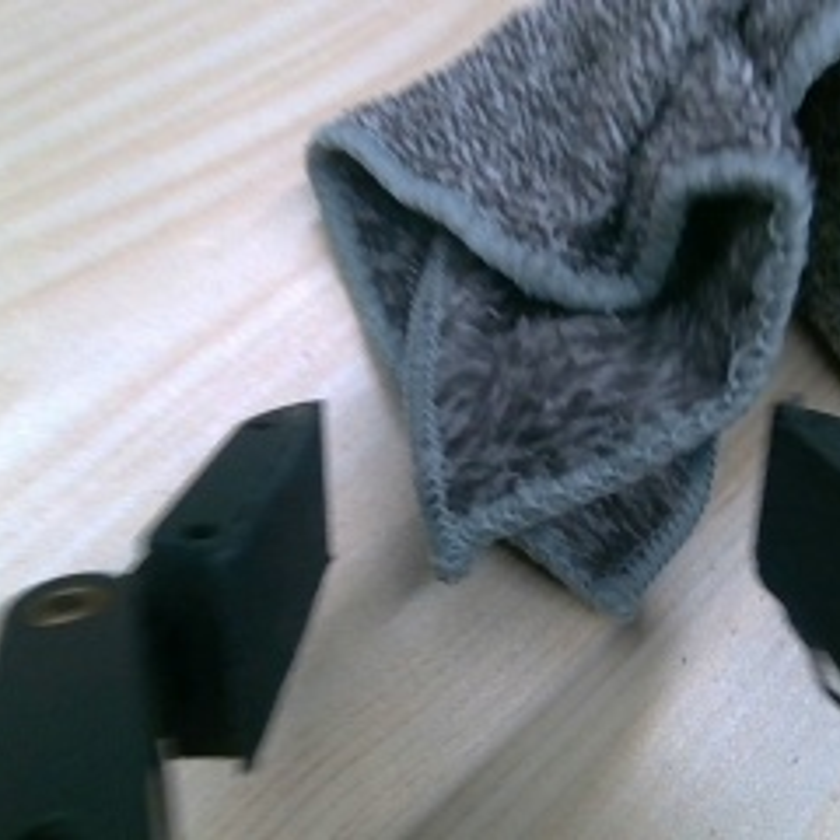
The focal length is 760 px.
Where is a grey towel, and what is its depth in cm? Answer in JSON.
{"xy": [565, 194], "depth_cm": 11.9}
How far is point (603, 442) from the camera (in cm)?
10.6
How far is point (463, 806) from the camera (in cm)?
10.3
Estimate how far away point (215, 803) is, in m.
0.101
